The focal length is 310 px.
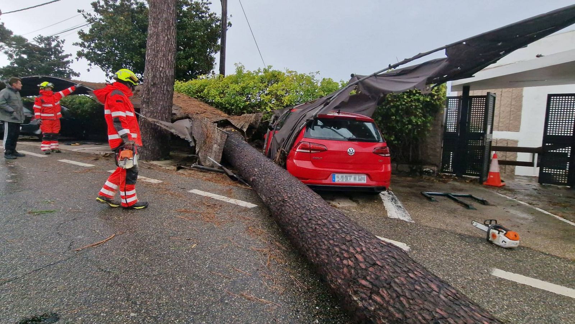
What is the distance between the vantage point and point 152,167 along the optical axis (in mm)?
6559

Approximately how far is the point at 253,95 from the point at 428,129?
187 inches

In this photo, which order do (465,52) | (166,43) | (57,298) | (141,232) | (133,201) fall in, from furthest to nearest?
(166,43) → (465,52) → (133,201) → (141,232) → (57,298)

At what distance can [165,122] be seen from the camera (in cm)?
688

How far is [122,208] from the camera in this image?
4.02 m

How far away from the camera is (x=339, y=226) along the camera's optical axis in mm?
2752

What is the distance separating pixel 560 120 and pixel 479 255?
20.2 feet

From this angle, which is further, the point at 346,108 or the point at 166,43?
the point at 166,43

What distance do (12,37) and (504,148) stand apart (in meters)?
47.7

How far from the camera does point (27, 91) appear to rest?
32.8ft

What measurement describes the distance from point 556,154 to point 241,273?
8204 mm

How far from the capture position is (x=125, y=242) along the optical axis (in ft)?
9.98

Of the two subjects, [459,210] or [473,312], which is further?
[459,210]

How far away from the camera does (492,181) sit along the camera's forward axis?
7.24 meters

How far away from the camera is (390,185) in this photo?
265 inches

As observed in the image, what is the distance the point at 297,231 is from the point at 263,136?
5867mm

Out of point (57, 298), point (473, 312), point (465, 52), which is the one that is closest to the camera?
point (473, 312)

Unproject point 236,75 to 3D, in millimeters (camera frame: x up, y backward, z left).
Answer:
(2655, -9562, 1567)

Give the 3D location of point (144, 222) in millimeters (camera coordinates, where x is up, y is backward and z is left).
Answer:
(-695, -3586, 1639)

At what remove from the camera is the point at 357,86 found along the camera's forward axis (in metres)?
5.36

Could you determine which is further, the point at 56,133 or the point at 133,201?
the point at 56,133

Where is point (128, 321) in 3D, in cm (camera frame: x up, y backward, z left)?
(-99, -195, 99)

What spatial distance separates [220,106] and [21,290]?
304 inches
